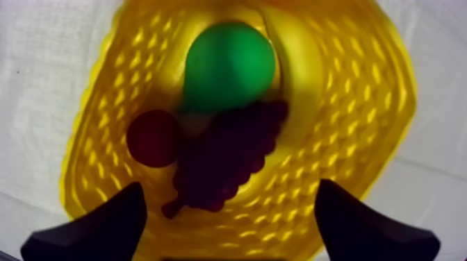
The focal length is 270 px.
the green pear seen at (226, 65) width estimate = 65 millimeters
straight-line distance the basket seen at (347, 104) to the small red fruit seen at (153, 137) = 154 millimeters
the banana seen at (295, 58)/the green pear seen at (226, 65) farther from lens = the banana
